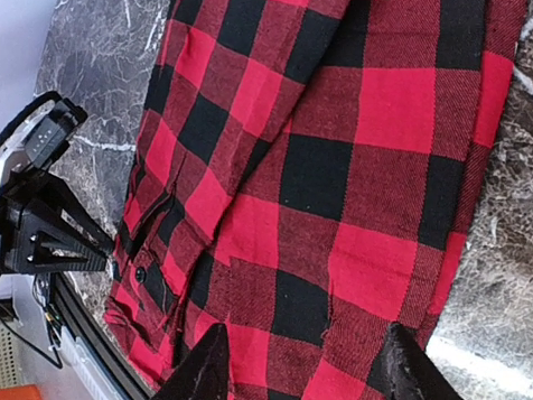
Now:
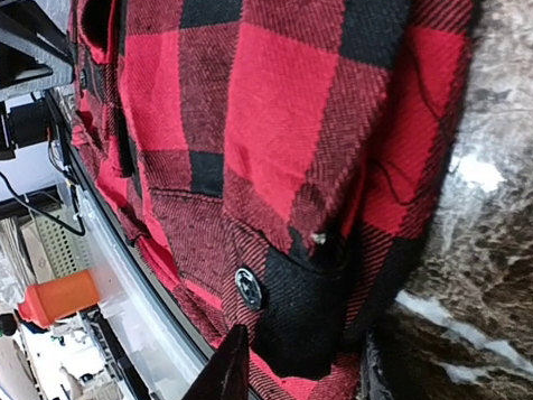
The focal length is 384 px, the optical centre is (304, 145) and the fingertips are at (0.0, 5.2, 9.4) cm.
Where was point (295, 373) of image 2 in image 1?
out of view
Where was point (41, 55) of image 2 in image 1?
[77, 245]
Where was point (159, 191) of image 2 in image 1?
out of view
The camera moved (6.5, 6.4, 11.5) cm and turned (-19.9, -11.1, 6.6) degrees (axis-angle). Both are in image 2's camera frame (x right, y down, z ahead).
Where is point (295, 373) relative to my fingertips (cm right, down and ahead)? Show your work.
Match in image 1: out of view, so can't triangulate
Depth ≈ 9.0 cm
Right of the camera ≈ -0.2 cm
Down from the camera ≈ 6.1 cm
Offset = (right, down, depth) − fingertips = (-0.2, 6.1, 9.0) − (0.0, 5.2, 9.4) = (-0.2, 0.9, -0.4) cm
If I closed now, would that point be between the fingertips? yes
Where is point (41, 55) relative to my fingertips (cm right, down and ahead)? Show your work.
Match in image 1: (77, 245)
Lens distortion: too large to triangulate
Depth ≈ 21.5 cm
Right of the camera ≈ -17.9 cm
Down from the camera ≈ -6.1 cm
Offset = (right, down, depth) − fingertips = (-17.9, -6.1, 21.5) − (0.0, 5.2, 9.4) = (-17.9, -11.3, 12.1) cm
If I closed now, would that point be between the fingertips? no
